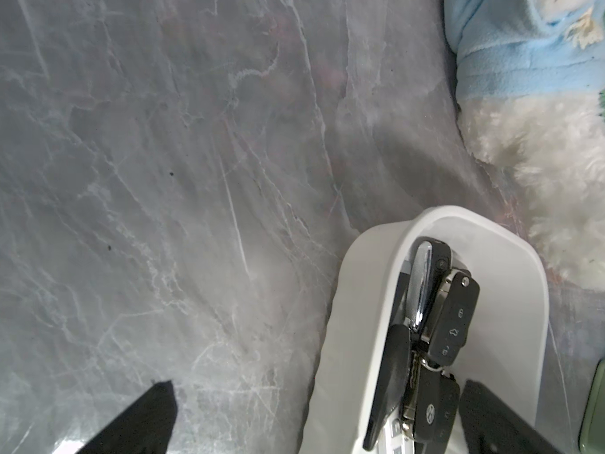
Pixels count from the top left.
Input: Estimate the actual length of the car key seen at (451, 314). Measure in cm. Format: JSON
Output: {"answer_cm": 6.4}
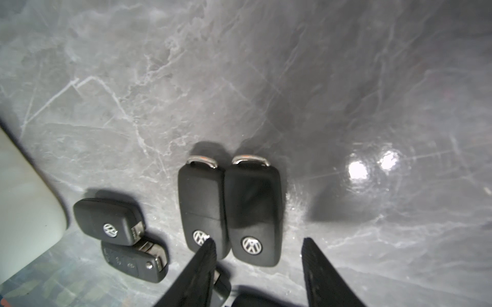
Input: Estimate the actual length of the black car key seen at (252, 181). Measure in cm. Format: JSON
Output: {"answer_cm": 6.4}
